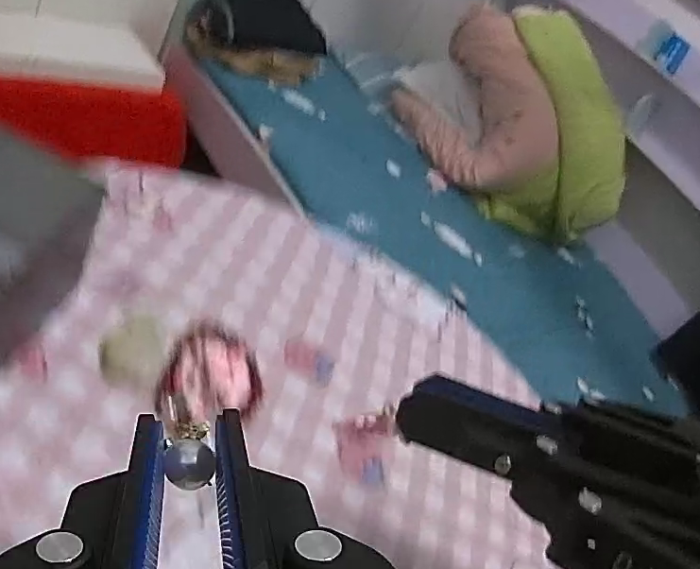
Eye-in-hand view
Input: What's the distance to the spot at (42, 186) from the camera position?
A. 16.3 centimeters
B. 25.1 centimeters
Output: B
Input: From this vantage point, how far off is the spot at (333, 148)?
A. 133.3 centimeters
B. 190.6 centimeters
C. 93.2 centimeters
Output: A
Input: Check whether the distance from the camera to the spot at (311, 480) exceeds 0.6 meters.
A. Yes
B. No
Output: B
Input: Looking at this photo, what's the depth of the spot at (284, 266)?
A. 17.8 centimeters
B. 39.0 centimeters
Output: B
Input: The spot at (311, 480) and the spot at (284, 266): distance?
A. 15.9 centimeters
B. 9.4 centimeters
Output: A
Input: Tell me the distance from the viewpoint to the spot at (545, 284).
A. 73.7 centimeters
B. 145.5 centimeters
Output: B
